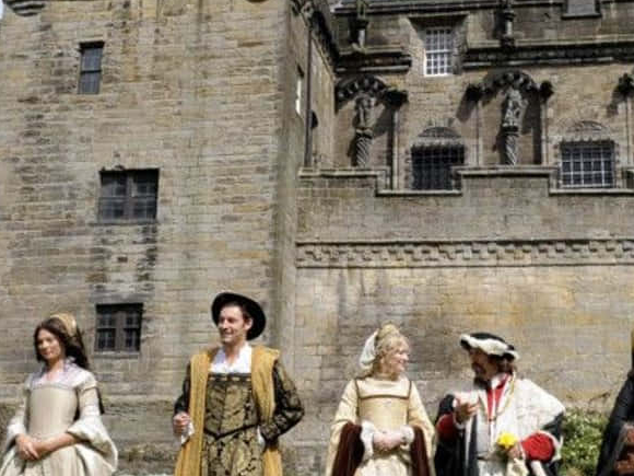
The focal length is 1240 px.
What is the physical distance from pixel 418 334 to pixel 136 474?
20.8 feet

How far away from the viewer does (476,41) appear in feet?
108

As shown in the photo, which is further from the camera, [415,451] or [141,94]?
[141,94]

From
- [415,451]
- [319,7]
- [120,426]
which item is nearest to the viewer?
[415,451]

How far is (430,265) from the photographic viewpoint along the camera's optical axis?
2575 centimetres

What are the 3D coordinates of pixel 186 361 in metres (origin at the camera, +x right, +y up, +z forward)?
(-2.52, -2.40, 24.54)

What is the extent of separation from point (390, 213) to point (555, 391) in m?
5.07

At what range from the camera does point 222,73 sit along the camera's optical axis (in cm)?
2654

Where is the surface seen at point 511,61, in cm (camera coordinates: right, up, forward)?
(518, 472, 3280)

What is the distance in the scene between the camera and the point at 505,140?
3219 cm

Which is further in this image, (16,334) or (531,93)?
(531,93)

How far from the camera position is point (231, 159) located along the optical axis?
1018 inches

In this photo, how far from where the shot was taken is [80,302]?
84.3 ft

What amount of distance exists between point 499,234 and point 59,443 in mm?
17444

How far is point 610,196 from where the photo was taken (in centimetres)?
2557

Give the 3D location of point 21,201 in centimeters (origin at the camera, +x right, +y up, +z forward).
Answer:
(-617, 76, 2686)

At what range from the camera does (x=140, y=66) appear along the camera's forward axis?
2710 cm

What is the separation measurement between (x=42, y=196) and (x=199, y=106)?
379 cm

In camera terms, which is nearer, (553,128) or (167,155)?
(167,155)

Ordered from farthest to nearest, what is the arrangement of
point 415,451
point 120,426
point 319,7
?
point 319,7, point 120,426, point 415,451

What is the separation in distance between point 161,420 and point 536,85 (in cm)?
1422

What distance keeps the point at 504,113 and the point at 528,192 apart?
6974 millimetres

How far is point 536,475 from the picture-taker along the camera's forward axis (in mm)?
9114
